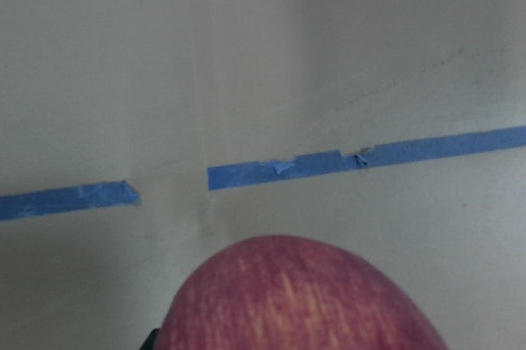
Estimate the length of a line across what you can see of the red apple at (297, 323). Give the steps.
True size ≈ 8.6 cm
Opposite edges: (164, 323), (429, 323)
Apparent size = 429 - 164 = 265 px
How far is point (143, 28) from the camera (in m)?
0.177
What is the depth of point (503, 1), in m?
0.202
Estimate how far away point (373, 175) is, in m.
0.204
